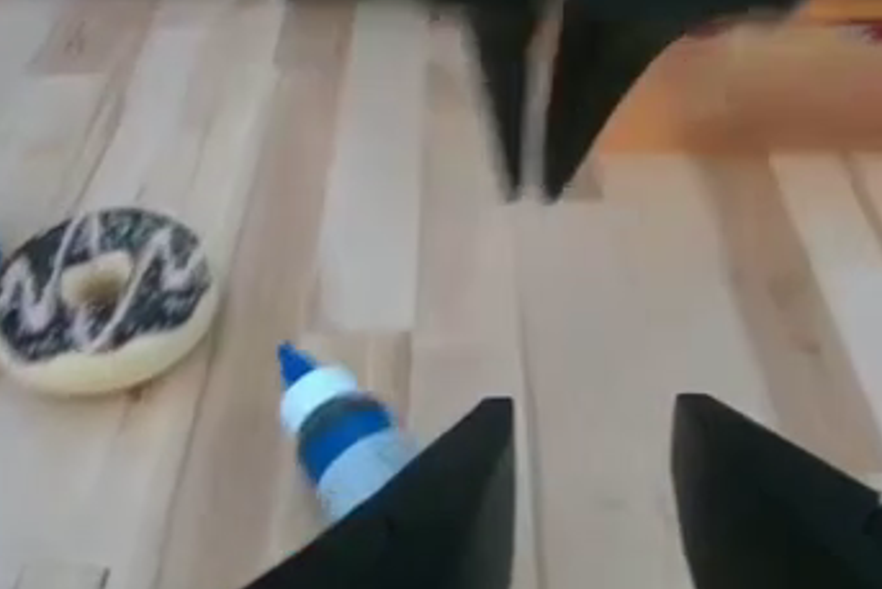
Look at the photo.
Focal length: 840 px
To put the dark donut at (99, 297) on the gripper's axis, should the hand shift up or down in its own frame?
down
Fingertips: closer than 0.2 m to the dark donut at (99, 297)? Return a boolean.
false
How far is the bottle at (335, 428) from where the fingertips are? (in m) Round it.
0.17 m
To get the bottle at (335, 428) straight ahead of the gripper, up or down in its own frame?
down
